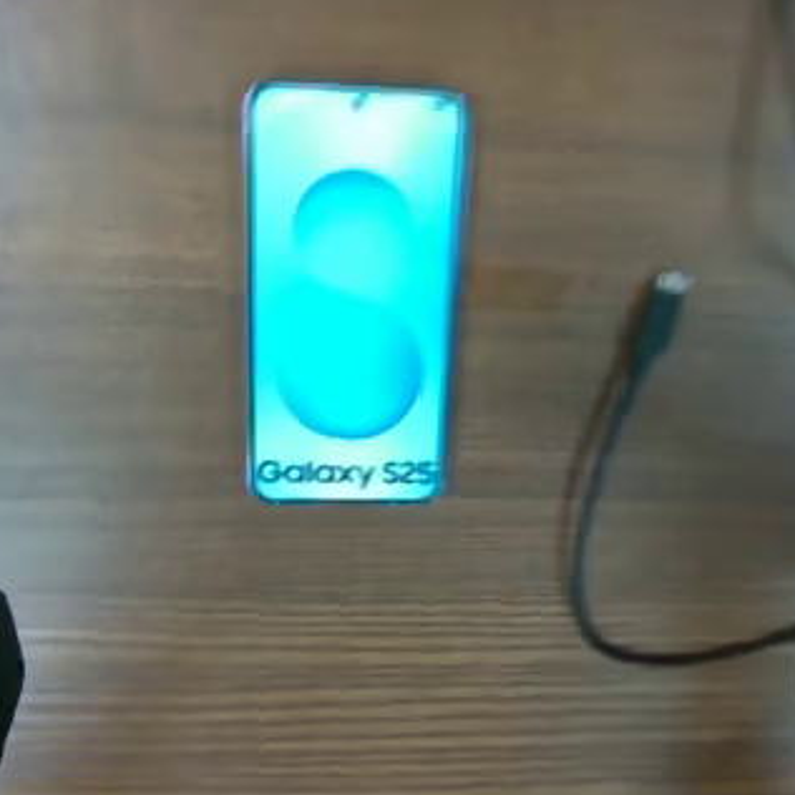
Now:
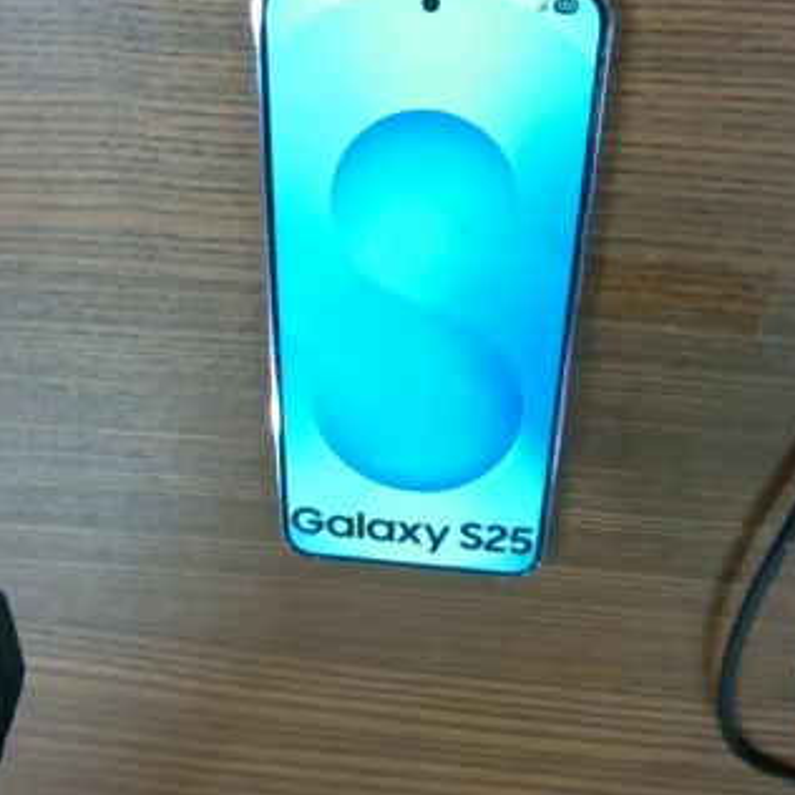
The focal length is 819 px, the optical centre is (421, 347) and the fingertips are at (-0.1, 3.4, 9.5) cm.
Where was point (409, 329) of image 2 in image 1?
[344, 315]
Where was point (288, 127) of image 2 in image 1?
[264, 182]
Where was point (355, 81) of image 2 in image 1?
[308, 152]
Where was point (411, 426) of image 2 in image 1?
[346, 388]
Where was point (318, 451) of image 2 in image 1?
[278, 413]
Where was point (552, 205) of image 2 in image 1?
[435, 229]
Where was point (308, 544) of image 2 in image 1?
[269, 491]
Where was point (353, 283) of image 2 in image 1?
[305, 284]
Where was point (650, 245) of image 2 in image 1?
[494, 257]
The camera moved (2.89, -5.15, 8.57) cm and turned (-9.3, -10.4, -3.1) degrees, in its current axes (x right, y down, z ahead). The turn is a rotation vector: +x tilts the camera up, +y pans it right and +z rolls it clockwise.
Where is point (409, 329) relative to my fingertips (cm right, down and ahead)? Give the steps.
In image 1: (344, 315)
Lens distortion: small
Without the rotation = (344, 315) rotated by (9.3, 10.4, 3.1) degrees = (499, 179)
Parallax in y = 179 − 329 = -150 px
Pixels from centre = 179 − 347 = -168 px
Depth = (focal length × move down − pixels from centre × move ahead) / parallax = (819 × (-5.15) − (-168) × 8.57) / (-150) = (-4217.85 − (-1439.76)) / (-150) = -2778.09 / (-150) = 18.5 cm
Right of the camera = (x − centre x) × depth / focal length = (409 − 421) × 18.5 / 819 = -0.3 cm
Down from the camera = (y − centre y) × depth / focal length = (329 − 347) × 18.5 / 819 = -0.4 cm
Offset = (right, down, depth) − fingertips = (-0.3, -0.4, 18.5) − (-0.1, 3.4, 9.5) = (-0.2, -3.8, 9.0) cm
Between the fingers? no
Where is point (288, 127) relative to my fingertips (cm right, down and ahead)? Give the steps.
In image 1: (264, 182)
Lens distortion: small
Without the rotation = (264, 182) rotated by (9.3, 10.4, 3.1) degrees = (424, 37)
Parallax in x = 424 − 288 = 136 px
Pixels from centre = 424 − 421 = 3 px
Depth = (focal length × move right − pixels from centre × move ahead) / parallax = (819 × 2.89 − 3 × 8.57) / 136 = (2366.91 − 25.71) / 136 = 2341.2 / 136 = 17.2 cm
Right of the camera = (x − centre x) × depth / focal length = (288 − 421) × 17.2 / 819 = -2.8 cm
Down from the camera = (y − centre y) × depth / focal length = (127 − 347) × 17.2 / 819 = -4.6 cm
Offset = (right, down, depth) − fingertips = (-2.8, -4.6, 17.2) − (-0.1, 3.4, 9.5) = (-2.7, -8.0, 7.7) cm
Between the fingers? no
